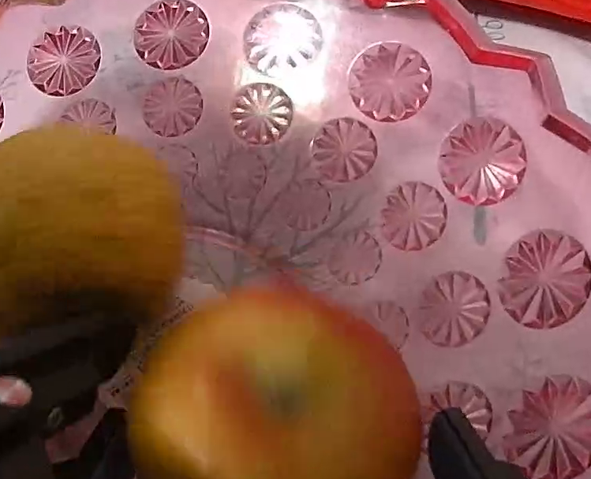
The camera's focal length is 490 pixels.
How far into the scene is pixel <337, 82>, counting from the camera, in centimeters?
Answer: 16.9 cm
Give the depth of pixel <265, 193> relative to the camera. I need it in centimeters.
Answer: 17.4 cm
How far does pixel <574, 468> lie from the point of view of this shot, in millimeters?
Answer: 92 mm
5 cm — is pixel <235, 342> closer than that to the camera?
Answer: no
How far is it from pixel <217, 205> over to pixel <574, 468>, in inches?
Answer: 5.6 in
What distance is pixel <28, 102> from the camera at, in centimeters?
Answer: 15.7 cm
